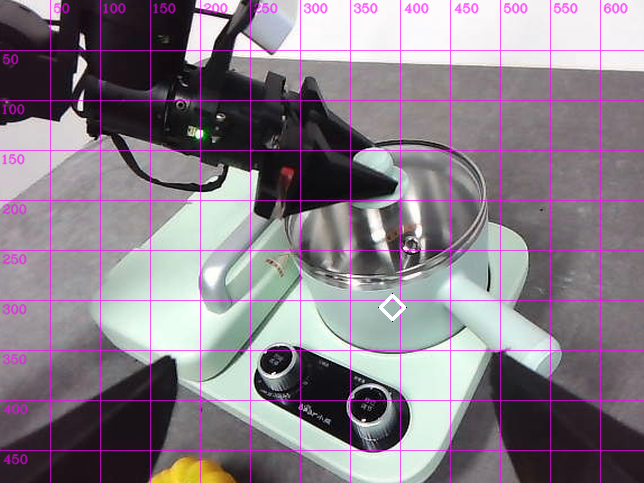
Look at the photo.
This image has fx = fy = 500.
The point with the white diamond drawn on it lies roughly 23.5 cm from the fingertips.
